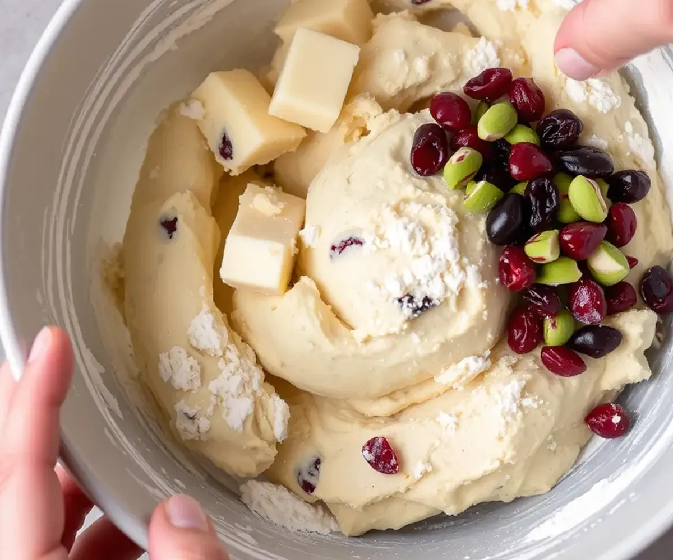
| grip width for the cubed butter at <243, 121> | 2.1 cm. |
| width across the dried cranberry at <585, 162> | 0.7 cm. |
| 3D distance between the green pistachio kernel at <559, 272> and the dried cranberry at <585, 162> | 2.8 cm. |
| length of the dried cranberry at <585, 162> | 1.5 cm. |
